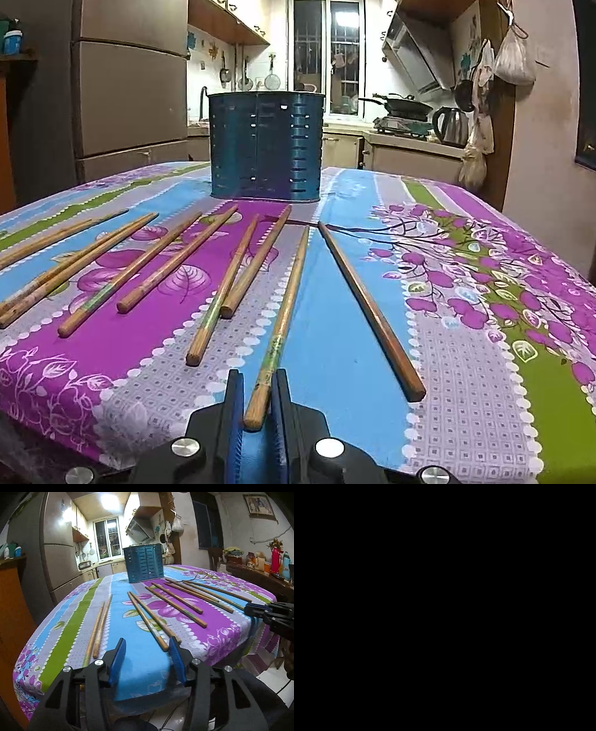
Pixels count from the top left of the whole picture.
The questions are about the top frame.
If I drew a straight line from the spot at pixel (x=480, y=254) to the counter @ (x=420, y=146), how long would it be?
1380 millimeters
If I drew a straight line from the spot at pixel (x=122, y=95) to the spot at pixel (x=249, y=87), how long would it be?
2649 millimeters
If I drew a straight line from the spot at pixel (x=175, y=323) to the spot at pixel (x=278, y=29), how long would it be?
3684 millimeters
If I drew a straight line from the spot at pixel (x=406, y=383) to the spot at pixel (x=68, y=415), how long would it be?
144 millimeters
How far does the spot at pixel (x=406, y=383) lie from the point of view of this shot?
130 millimeters
